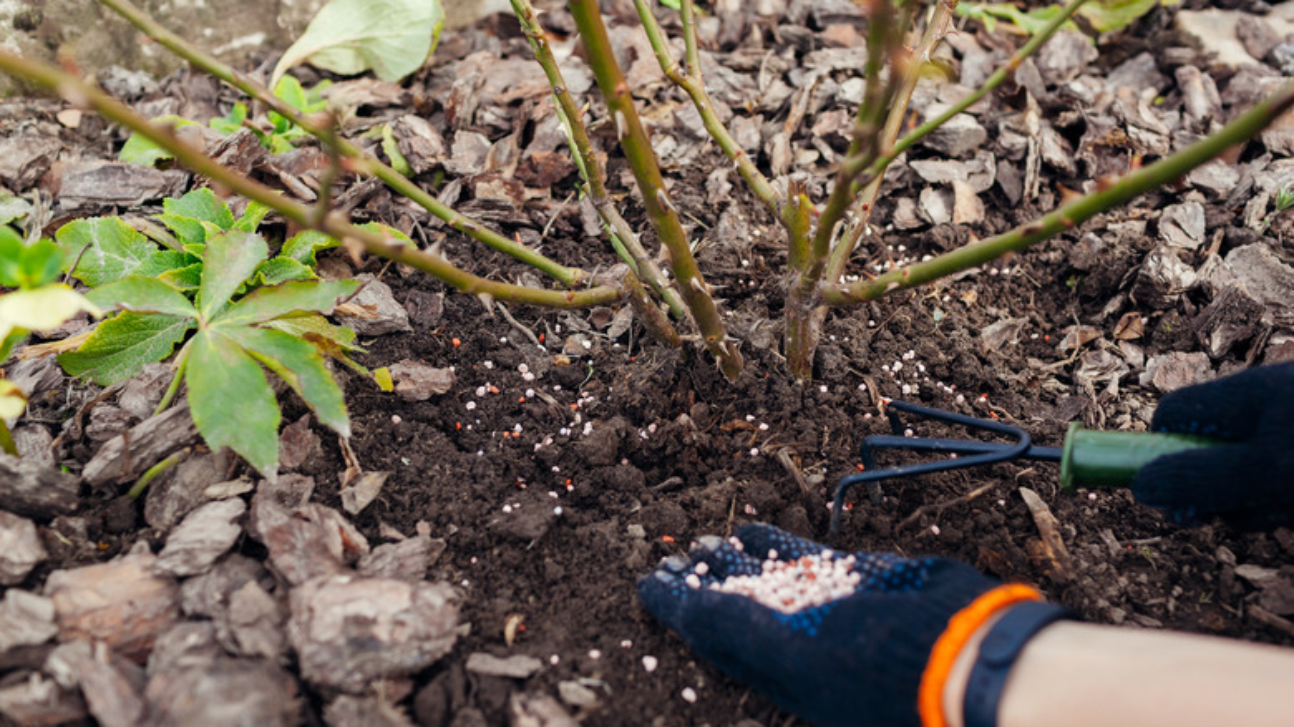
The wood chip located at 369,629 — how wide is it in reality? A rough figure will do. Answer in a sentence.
The real width of the wood chip located at 369,629 is roughly 5 cm.
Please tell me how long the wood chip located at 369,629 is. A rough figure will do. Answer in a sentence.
At its longest, the wood chip located at 369,629 measures roughly 7 cm.
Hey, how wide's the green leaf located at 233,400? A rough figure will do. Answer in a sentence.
Edge to edge, the green leaf located at 233,400 spans 4 cm.
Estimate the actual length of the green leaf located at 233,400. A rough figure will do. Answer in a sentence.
Along its longest axis, the green leaf located at 233,400 measures 7 cm.
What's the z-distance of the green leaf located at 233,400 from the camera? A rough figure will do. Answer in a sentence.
The green leaf located at 233,400 appears at a camera distance of 48 cm.
